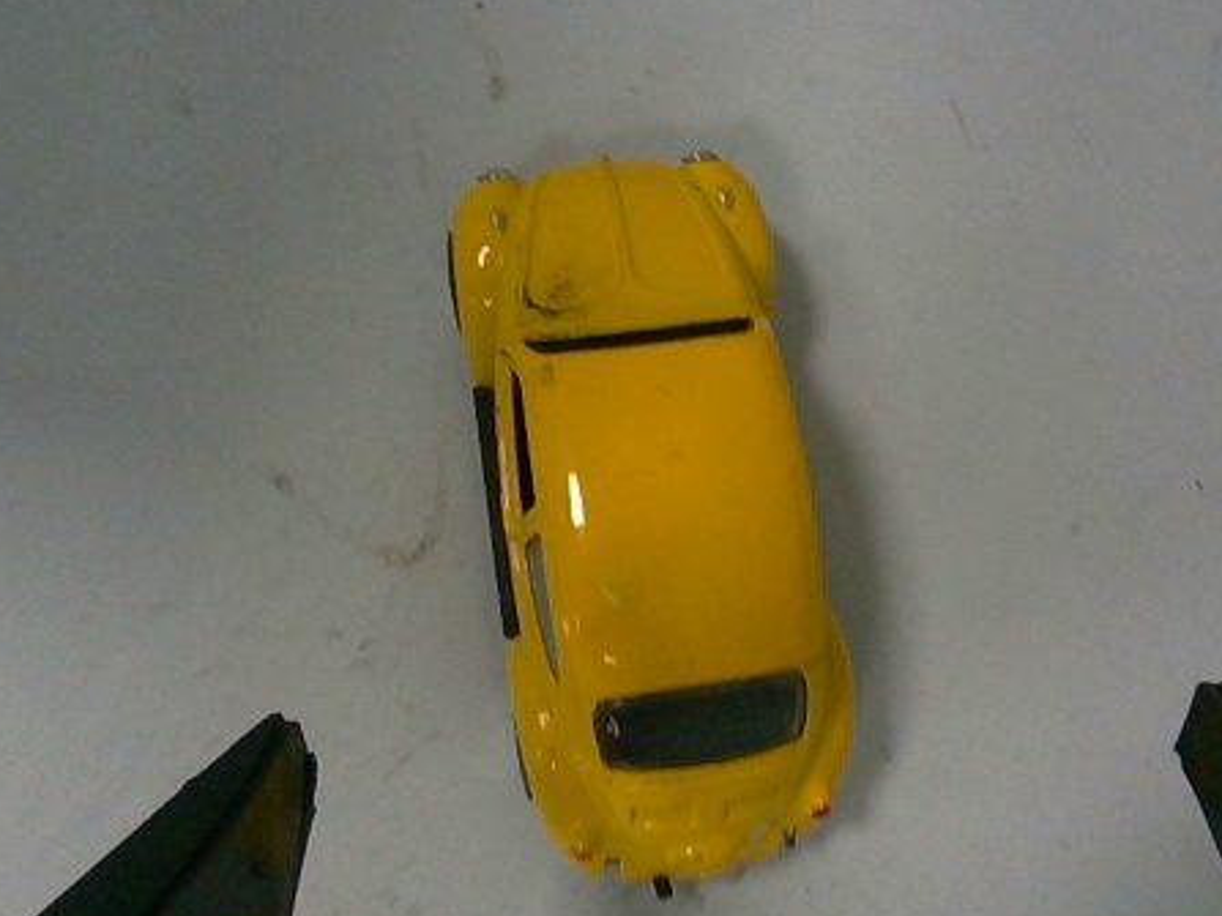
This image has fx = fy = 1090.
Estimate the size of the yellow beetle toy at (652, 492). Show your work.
Physical span ≈ 9.9 cm
Edges: (604, 159), (708, 876)
Apparent span = √((708 - 604)² + (876 - 159)²) = 725 px
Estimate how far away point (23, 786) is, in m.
0.149
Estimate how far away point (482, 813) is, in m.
0.159
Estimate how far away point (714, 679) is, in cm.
12.9
